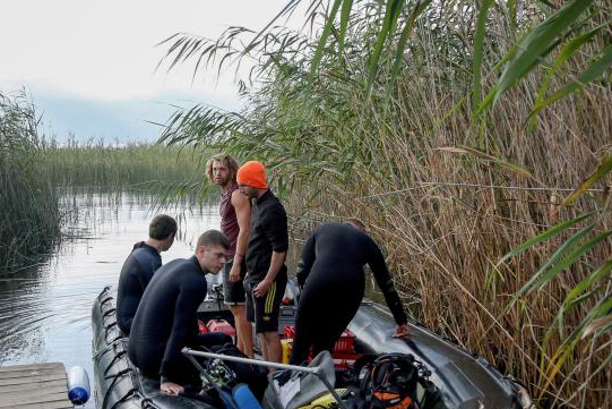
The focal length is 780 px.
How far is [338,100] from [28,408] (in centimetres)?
336

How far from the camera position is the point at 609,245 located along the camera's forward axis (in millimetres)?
3423

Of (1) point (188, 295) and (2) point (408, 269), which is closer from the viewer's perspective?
(1) point (188, 295)

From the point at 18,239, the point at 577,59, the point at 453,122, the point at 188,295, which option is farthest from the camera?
the point at 18,239

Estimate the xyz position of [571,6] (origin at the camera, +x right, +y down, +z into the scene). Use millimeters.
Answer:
(520, -388, 1615)

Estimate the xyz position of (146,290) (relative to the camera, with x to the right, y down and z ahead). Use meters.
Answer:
(-0.90, 0.48, 4.32)

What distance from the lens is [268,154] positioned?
7.22 metres

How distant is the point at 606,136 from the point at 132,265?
9.61 feet

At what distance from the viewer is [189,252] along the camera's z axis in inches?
465

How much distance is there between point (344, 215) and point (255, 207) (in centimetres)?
174

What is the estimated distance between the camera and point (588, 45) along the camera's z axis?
349 centimetres

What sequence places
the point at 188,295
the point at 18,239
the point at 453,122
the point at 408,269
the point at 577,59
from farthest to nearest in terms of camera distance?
the point at 18,239 > the point at 408,269 > the point at 453,122 > the point at 188,295 > the point at 577,59

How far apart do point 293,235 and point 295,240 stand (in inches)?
20.0

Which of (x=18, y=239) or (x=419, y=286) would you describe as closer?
(x=419, y=286)

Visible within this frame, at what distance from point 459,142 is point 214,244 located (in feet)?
5.80

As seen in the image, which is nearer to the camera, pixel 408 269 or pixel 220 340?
pixel 220 340

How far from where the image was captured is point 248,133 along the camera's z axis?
7.47 metres

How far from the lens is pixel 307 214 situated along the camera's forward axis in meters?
7.71

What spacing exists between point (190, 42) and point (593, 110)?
164 inches

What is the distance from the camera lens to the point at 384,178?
222 inches

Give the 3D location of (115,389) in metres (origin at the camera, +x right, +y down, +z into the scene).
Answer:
(-1.10, 1.07, 4.41)

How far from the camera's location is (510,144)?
4267 mm

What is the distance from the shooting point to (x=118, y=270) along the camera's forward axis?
412 inches
